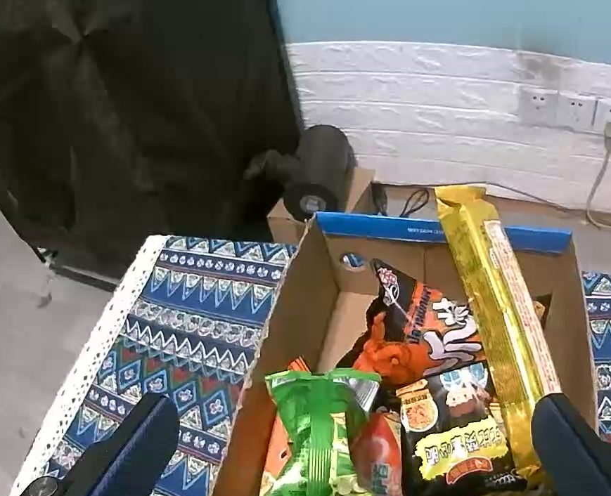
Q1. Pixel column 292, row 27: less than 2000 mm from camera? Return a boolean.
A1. true

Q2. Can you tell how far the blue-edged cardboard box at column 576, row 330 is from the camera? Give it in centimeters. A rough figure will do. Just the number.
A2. 27

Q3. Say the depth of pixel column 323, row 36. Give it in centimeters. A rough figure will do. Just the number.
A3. 84

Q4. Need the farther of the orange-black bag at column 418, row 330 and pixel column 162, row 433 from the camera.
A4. orange-black bag at column 418, row 330

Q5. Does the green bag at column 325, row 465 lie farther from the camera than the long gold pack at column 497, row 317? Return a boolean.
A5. false

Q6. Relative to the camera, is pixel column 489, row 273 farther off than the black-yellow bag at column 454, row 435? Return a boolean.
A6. true

